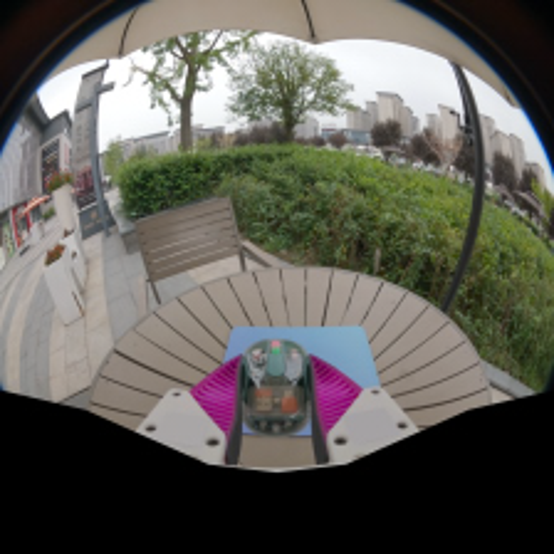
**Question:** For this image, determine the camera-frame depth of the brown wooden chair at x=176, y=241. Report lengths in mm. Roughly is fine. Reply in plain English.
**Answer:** The distance between the lens and the brown wooden chair at x=176, y=241 is 885 mm.

